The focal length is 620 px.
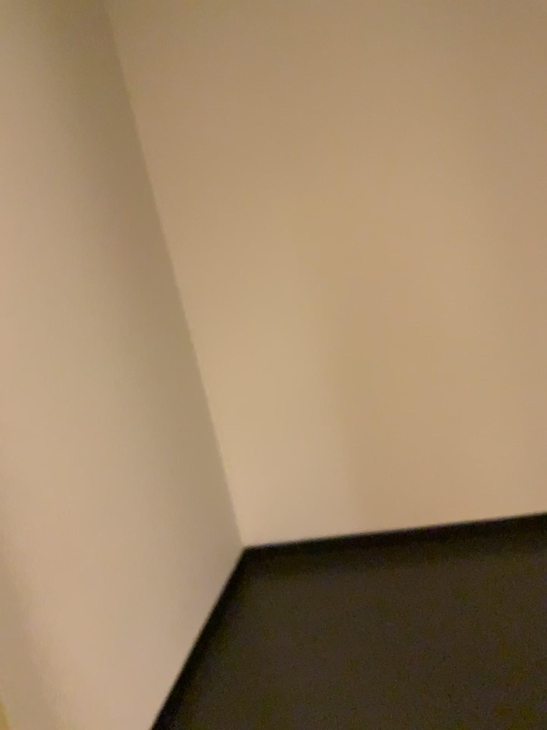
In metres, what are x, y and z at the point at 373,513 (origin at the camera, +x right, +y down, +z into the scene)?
(0.52, 0.81, 3.21)

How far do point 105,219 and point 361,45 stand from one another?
1401 mm

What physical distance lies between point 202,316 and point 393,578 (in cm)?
157

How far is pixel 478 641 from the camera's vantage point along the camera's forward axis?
7.52 feet

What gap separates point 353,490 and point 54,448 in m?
1.74

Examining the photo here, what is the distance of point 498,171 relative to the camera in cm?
279

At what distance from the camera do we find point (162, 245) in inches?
123

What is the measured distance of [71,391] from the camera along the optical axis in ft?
6.83

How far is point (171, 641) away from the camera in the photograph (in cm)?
241

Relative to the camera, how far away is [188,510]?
285 centimetres

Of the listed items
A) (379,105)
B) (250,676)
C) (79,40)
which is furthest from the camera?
(379,105)

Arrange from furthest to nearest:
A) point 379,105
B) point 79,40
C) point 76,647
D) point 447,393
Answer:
point 447,393 → point 379,105 → point 79,40 → point 76,647

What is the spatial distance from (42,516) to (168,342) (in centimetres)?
130

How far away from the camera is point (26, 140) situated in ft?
6.87

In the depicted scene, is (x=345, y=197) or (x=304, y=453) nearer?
(x=345, y=197)

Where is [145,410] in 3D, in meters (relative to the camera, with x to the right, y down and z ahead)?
(-0.53, 0.22, 2.59)

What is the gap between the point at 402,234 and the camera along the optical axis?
293cm

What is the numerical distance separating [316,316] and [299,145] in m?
0.82

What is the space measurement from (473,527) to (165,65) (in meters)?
2.73

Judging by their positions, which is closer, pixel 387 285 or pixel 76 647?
pixel 76 647

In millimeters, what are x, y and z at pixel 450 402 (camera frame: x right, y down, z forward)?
(868, 220, 3025)

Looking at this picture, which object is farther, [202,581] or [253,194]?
[253,194]

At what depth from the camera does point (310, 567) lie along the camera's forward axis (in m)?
3.11
